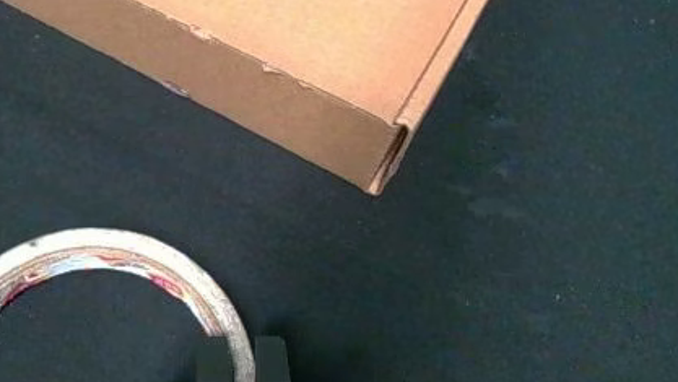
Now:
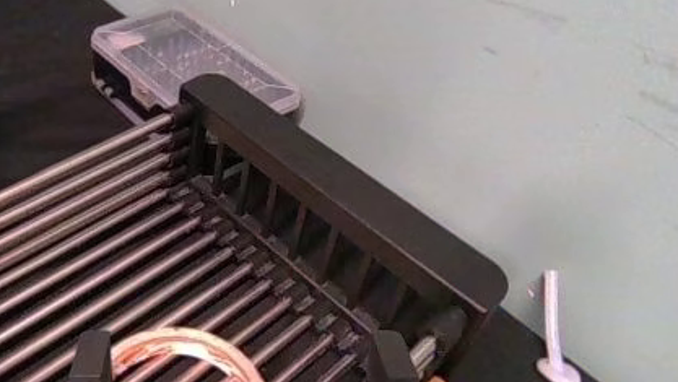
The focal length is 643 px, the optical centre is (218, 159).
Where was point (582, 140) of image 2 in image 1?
out of view
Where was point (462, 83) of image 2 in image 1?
out of view
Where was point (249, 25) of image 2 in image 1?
out of view
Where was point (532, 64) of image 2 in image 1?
out of view
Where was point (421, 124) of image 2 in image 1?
out of view
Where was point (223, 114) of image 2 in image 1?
out of view
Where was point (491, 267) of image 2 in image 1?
out of view
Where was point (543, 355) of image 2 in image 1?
out of view
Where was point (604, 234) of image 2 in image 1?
out of view
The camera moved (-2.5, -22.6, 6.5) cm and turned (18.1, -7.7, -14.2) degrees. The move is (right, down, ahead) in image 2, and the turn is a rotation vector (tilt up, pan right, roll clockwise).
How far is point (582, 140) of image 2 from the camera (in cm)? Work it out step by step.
In image 1: out of view, so can't triangulate
Estimated depth ≈ 32.1 cm
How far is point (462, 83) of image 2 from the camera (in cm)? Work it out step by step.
In image 1: out of view, so can't triangulate
Estimated depth ≈ 36.4 cm
